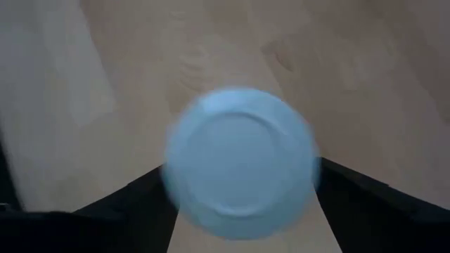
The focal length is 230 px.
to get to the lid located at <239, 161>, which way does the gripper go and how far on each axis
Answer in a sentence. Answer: The gripper-frame move from the fingertips to the lid located at <239, 161> is 0.6 cm to the left, 1.6 cm up and 2.5 cm back.
